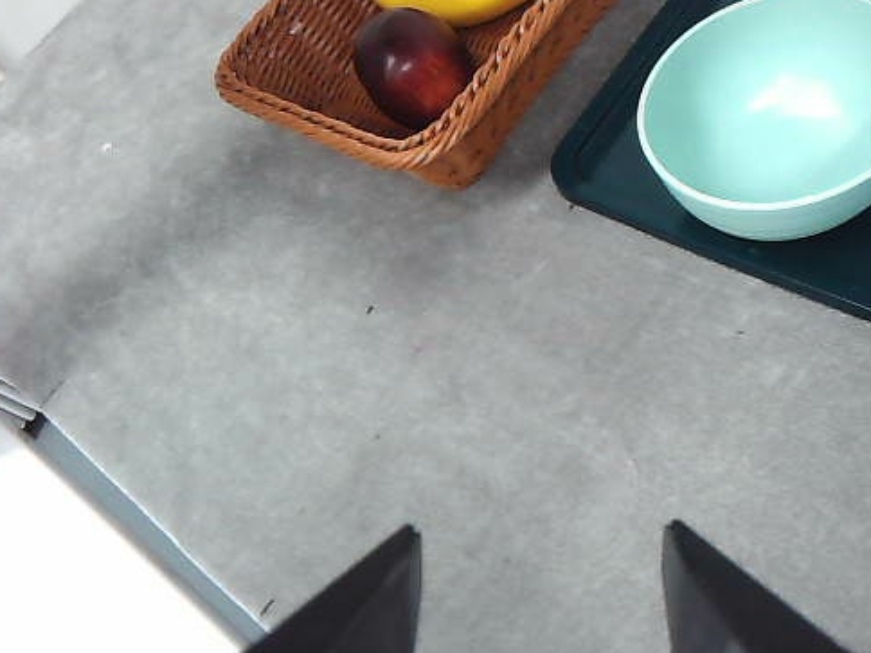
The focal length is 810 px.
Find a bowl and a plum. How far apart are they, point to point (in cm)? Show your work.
Bowl: pixel (789, 107), depth ≈ 39.5 cm
Plum: pixel (413, 69), depth ≈ 43.6 cm
Gap across the image ≈ 19.2 cm
Depth gap = 43.6 - 39.5 = 4.1 cm
Distance = sqrt(gap across the image^2 + depth gap^2) = sqrt(19.2^2 + 4.1^2) = 19.6 cm
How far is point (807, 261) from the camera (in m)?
0.365
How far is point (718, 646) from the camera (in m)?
0.093
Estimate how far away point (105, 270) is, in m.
0.528
